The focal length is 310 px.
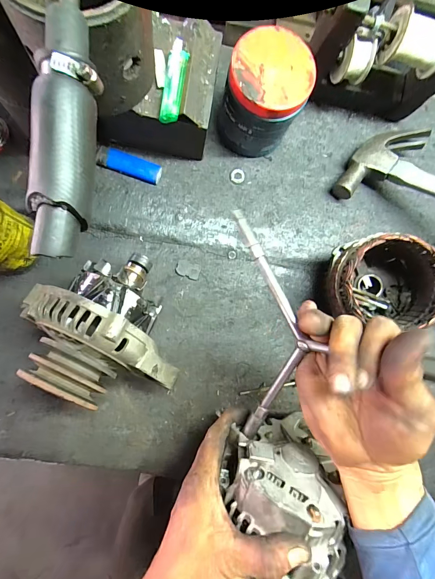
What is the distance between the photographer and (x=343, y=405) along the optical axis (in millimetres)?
241

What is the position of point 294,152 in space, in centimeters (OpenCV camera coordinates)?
(10.8, -19.2, 43.2)

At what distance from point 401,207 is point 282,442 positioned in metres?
0.366

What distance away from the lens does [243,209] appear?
41.3 centimetres

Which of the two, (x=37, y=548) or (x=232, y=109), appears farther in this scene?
(x=37, y=548)

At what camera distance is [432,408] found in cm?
19.7

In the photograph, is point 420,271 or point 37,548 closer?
point 420,271

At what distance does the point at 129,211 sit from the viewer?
0.391 meters

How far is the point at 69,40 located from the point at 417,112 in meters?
0.505

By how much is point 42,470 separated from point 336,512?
4.020 feet

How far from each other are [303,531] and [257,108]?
15.17 inches

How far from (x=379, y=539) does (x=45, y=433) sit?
348 millimetres

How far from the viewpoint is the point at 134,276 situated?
342 millimetres

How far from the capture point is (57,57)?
0.147 meters

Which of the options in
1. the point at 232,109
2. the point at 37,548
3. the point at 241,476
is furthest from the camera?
the point at 37,548

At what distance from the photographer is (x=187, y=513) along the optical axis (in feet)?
0.873

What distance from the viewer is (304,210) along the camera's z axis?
16.69 inches

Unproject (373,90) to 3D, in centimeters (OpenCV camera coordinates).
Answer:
(20.6, -26.3, 40.7)

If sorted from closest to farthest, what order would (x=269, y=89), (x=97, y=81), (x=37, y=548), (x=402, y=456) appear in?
1. (x=97, y=81)
2. (x=402, y=456)
3. (x=269, y=89)
4. (x=37, y=548)

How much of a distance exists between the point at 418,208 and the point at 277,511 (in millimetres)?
436

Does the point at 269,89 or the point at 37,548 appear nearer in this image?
the point at 269,89

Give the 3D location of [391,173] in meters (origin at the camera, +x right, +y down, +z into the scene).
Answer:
(0.226, -0.151, 0.402)

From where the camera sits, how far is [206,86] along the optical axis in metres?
0.338
